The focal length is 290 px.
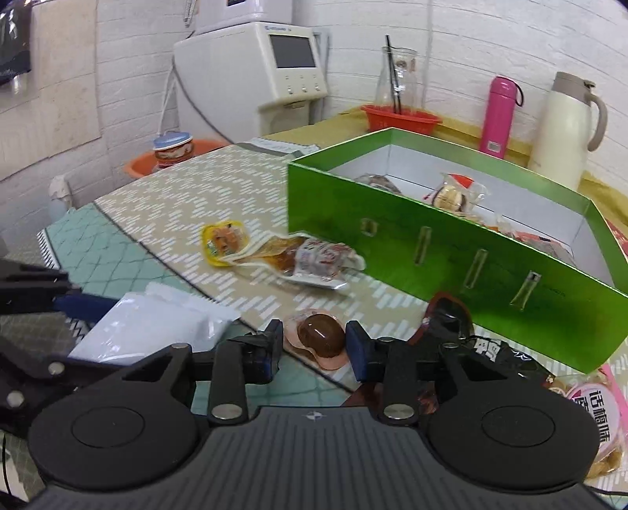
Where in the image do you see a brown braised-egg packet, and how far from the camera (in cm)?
(320,339), 14.1 cm

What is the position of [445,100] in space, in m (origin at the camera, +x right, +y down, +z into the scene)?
(0.318, -0.379, 0.595)

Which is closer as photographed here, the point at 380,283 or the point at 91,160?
the point at 380,283

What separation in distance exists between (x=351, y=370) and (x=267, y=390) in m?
0.045

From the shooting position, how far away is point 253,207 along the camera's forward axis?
0.979 feet

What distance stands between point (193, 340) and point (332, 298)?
9.6 cm

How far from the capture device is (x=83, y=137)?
0.643 meters

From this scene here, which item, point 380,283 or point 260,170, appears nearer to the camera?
point 380,283

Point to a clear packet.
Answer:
[275,251]

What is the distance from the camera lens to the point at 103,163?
29.23 inches

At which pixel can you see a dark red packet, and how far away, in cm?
(448, 314), 16.5 cm

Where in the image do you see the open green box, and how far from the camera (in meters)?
[451, 267], 0.168 meters

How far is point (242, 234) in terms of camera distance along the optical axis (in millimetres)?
236

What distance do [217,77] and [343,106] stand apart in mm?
366

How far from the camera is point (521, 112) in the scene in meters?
0.492

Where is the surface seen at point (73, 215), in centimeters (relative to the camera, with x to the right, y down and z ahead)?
(-32.0, -5.2, 28.6)

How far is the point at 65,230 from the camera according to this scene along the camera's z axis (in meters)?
0.259

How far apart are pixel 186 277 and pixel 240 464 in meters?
0.189

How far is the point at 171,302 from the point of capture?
15.3cm

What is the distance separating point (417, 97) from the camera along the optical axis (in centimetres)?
63.0

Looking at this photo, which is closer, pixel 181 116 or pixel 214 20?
pixel 214 20
